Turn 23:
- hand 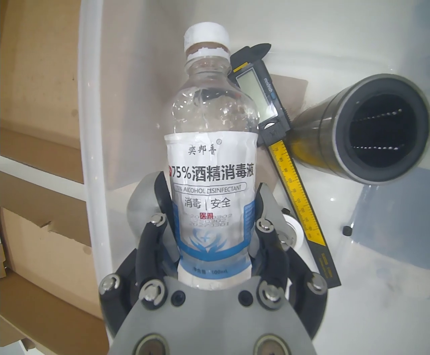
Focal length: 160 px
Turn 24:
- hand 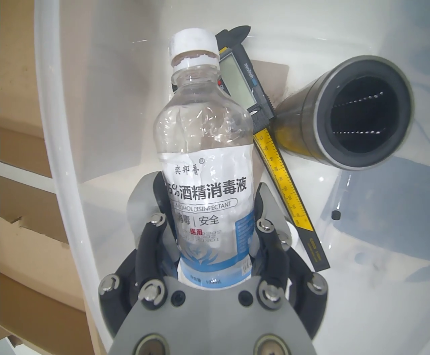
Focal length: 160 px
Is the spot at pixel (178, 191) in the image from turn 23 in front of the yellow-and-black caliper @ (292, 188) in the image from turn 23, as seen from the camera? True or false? true
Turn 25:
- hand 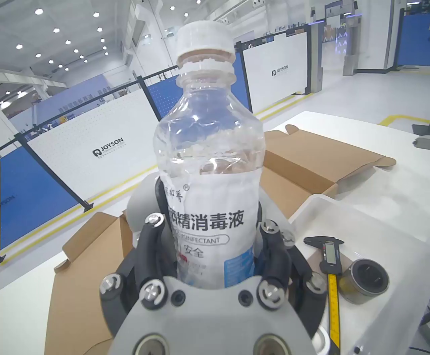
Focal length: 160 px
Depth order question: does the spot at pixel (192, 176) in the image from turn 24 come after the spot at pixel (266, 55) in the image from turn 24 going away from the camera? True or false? false
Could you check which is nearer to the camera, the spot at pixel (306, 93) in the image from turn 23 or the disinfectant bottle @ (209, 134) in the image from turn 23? Of the spot at pixel (306, 93) in the image from turn 23 and the disinfectant bottle @ (209, 134) in the image from turn 23, the one in front from the camera's view is the disinfectant bottle @ (209, 134) in the image from turn 23.
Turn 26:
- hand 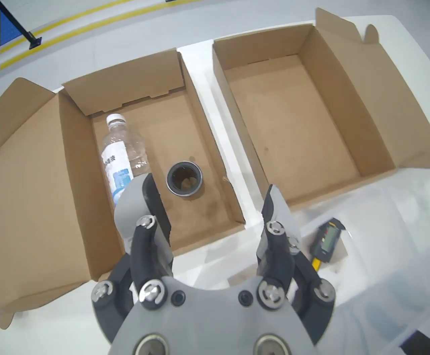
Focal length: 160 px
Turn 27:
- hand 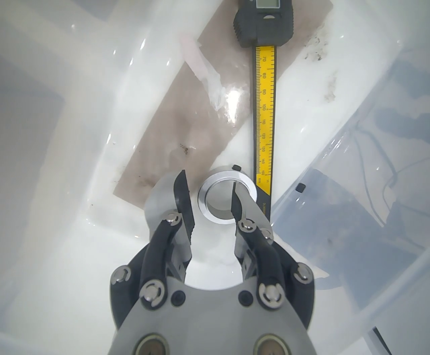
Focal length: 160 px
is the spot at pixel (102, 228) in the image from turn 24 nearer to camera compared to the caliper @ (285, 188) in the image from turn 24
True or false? false
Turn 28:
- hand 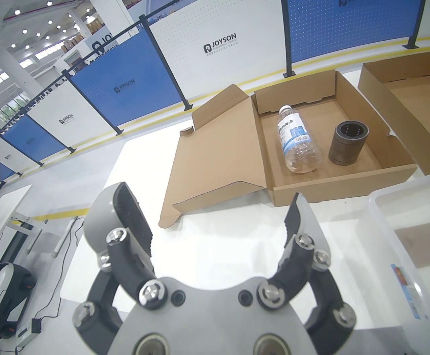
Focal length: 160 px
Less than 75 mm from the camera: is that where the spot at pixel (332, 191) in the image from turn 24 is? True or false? false
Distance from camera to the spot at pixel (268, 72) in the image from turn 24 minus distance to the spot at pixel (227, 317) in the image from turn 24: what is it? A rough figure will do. The spot at pixel (268, 72) in the image from turn 24 sits deeper in the scene than the spot at pixel (227, 317) in the image from turn 24, by 74 mm.
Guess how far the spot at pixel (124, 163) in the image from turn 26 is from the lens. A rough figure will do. The camera is separated from the spot at pixel (124, 163) in the image from turn 26 by 230 mm.
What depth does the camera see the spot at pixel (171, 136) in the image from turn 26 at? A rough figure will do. The z-distance from the camera to the spot at pixel (171, 136) in the image from turn 26 is 308 mm.
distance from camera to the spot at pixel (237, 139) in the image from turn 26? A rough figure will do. The spot at pixel (237, 139) in the image from turn 26 is at a depth of 310 mm.
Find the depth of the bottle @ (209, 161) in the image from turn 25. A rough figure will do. The distance from the camera to the bottle @ (209, 161) in the image from turn 25 is 79 mm.
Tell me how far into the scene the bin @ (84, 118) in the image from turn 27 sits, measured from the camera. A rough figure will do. The camera sees the bin @ (84, 118) in the image from turn 27 at a depth of 117 mm.
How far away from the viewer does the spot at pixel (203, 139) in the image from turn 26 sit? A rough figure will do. The distance from the camera to the spot at pixel (203, 139) in the image from turn 26 is 307 mm.
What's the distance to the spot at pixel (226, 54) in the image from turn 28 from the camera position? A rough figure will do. The camera's distance to the spot at pixel (226, 54) in the image from turn 28 comes out to 1934 mm.
